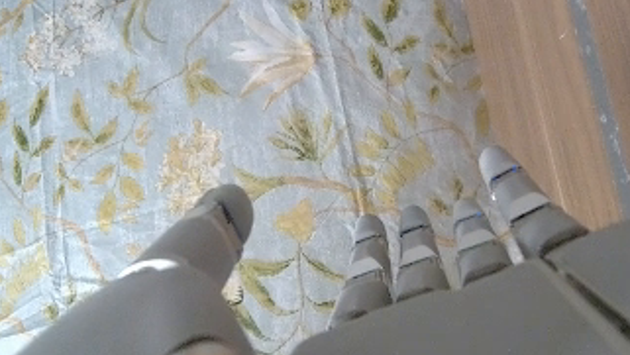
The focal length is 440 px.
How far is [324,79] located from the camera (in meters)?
0.505

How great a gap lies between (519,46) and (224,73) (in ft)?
1.055

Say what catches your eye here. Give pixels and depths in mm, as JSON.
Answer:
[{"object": "floral cloth", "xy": [134, 59], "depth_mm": 548}]

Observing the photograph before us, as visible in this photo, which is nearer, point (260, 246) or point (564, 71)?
point (564, 71)

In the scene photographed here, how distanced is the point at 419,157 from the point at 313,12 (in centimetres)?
20.4

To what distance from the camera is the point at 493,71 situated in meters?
0.442

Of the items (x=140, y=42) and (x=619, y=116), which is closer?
(x=619, y=116)

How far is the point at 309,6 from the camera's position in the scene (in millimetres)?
529

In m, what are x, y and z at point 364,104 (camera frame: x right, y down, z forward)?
(0.058, -0.076, 0.496)

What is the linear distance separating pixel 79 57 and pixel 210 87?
0.583 feet

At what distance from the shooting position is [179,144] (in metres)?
0.509

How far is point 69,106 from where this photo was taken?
55.5cm

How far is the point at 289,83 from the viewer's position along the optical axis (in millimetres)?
509

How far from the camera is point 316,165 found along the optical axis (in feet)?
1.589

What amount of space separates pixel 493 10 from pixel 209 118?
1.047 feet

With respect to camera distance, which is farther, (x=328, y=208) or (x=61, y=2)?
(x=61, y=2)

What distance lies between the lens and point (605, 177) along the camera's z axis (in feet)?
0.811

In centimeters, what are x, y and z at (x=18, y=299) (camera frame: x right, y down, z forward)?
(-32.7, 12.6, 52.1)
